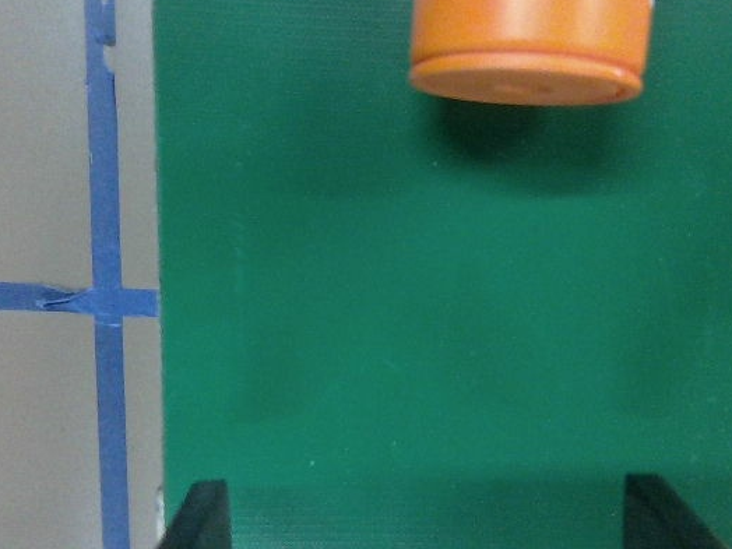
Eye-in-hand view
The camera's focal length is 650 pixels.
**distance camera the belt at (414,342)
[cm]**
15.7 centimeters.

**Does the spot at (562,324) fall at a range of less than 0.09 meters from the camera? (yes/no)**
No.

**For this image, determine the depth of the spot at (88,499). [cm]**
24.4 centimeters.

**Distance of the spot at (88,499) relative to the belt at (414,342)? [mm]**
159 millimeters.

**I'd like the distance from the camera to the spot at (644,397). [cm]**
15.8 centimeters.

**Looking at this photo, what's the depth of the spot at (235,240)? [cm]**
15.4 centimeters.

